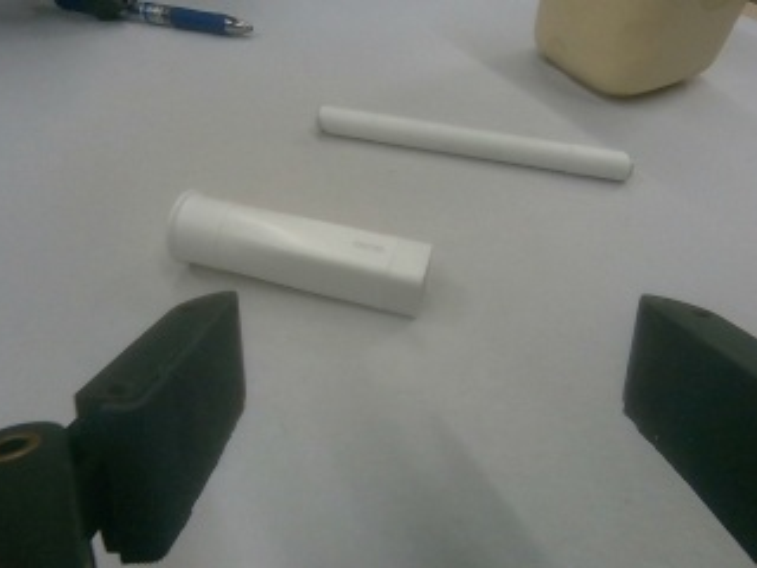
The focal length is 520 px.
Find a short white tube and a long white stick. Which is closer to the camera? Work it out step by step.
Short white tube: pixel (301, 252), depth ≈ 17.1 cm
Long white stick: pixel (474, 143), depth ≈ 24.0 cm
Comparison: 17.1 < 24.0
Closer to the camera: short white tube
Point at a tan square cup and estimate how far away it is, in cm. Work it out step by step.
Pixel: (632, 41)
Opposite edges: (538, 48), (722, 48)
Size in pixels = 722 - 538 = 184 px
Actual size ≈ 9.7 cm
Distance from the camera = focal length × actual size / size in pixels = 520 × 9.7 / 184 = 27.4 cm
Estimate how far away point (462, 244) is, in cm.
20.5
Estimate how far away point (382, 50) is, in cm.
31.1
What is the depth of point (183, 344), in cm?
7.7
